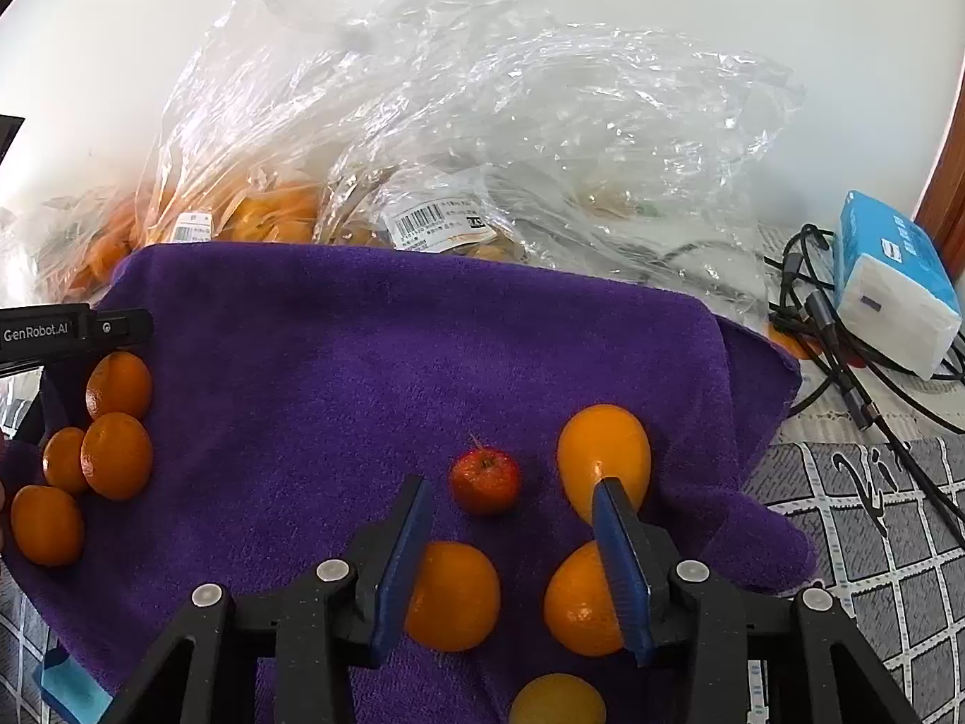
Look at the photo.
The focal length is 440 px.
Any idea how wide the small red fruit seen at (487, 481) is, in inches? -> approx. 1 in
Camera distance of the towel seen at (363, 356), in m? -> approx. 0.19 m
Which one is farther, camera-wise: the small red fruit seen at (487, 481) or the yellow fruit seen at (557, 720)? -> the small red fruit
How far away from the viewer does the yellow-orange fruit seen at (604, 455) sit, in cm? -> approx. 13 cm
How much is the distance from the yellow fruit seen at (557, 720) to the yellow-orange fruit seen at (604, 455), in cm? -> approx. 8 cm
